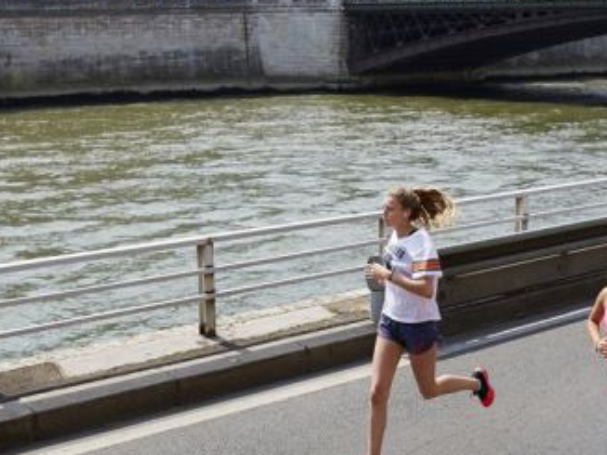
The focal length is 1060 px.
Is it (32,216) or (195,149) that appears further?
(195,149)

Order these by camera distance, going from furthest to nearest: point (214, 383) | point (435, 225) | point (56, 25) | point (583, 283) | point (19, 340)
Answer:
point (56, 25) → point (19, 340) → point (583, 283) → point (214, 383) → point (435, 225)

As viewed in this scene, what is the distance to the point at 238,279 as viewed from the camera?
16.5 m

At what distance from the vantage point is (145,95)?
2064 inches

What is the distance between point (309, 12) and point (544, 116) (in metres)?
18.6

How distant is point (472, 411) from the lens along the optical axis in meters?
7.32

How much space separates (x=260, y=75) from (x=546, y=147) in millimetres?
26591

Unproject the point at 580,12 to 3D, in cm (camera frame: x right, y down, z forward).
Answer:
(1263, -984, 4788)

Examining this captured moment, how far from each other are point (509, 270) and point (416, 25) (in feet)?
161

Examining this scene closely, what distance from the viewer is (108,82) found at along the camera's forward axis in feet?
171

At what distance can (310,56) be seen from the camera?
5713cm

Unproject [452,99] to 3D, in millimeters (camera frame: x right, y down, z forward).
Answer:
(7274, -6274, 51669)

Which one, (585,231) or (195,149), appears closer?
(585,231)

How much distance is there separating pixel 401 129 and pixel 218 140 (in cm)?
739

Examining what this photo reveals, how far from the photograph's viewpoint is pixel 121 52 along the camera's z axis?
172ft

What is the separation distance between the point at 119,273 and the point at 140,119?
82.6ft

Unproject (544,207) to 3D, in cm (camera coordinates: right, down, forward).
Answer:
(516, -44, 2252)

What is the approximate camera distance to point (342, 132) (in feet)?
122

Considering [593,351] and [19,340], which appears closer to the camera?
[593,351]

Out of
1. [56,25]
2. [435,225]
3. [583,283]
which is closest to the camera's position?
[435,225]

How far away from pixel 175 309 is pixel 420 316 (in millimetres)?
9443

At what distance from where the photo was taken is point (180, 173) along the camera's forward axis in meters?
28.2

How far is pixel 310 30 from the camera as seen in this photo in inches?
2250
